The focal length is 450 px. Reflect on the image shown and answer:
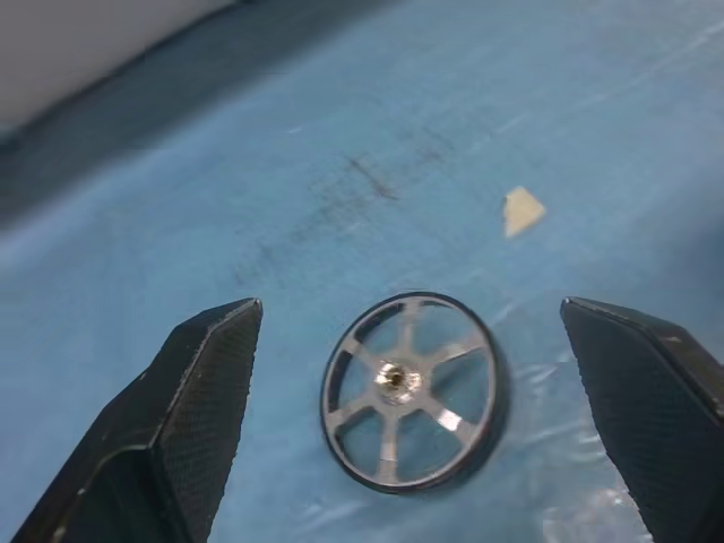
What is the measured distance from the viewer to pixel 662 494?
6.9 cm

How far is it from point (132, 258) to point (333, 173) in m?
0.166

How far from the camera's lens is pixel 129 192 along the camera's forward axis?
0.385m

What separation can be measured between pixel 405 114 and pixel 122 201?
0.251 metres

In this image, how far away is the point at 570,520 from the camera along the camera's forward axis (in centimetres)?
16.6

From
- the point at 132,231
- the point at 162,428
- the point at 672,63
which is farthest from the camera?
the point at 132,231

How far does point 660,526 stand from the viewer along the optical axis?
0.070m

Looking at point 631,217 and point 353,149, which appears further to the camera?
point 353,149

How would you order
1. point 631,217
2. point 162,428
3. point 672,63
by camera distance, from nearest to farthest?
point 162,428, point 631,217, point 672,63

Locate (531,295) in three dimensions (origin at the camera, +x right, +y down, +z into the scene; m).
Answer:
(0.082, 0.011, 0.218)

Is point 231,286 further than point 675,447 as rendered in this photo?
Yes

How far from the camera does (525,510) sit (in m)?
0.172

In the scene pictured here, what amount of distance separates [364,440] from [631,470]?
0.446 ft

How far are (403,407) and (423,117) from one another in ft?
0.682

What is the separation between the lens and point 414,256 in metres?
0.248

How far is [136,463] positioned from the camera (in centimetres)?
5.7

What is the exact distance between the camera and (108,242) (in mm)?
357

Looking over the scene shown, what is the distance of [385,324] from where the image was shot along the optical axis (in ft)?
0.717

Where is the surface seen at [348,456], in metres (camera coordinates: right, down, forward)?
(-0.006, 0.080, 0.194)

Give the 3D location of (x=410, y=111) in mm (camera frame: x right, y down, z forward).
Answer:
(33, -117, 317)

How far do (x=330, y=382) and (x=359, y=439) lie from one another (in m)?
0.028

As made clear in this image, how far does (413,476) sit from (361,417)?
3.3 centimetres

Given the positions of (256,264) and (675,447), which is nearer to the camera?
(675,447)
